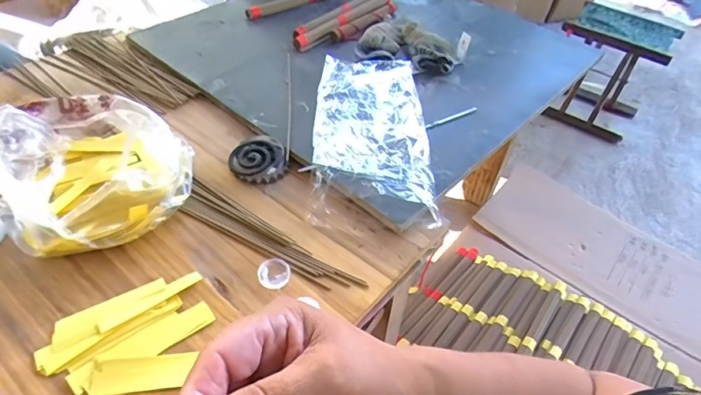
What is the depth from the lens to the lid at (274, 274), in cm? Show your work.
Edge pixels: (256, 273), (291, 273)
Physical span across the view ≈ 4.1 cm
Span in pixels = 291 − 256 = 35 px
Focal length ≈ 450 px
Distance from the camera = focal length × physical span ÷ span in pixels = 450 × 4.1 ÷ 35 = 52.7 cm
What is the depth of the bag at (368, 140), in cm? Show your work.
Edge pixels: (327, 54), (439, 225)
Physical span across the view ≈ 31.9 cm
Span in pixels = √((439 − 327)² + (225 − 54)²) = 204 px
Distance from the camera = focal length × physical span ÷ span in pixels = 450 × 31.9 ÷ 204 = 70.4 cm
